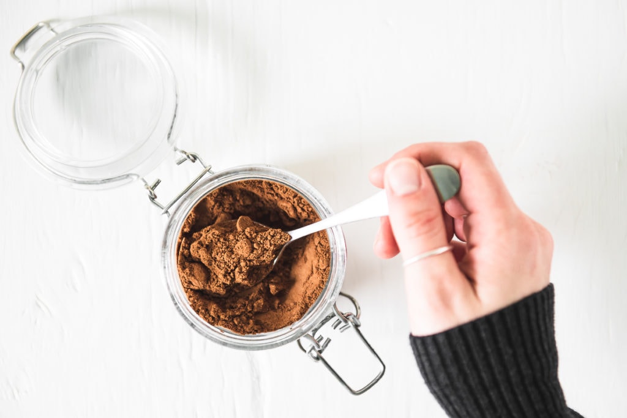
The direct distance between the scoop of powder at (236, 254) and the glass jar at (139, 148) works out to 8.6 cm.
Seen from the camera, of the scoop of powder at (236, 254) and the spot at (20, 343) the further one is the spot at (20, 343).
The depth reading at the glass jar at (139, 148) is 31.9 cm.
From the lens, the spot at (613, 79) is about 33.3 cm away.
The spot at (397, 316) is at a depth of 33.3 cm.
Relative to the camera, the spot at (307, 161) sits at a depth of 32.9 cm.
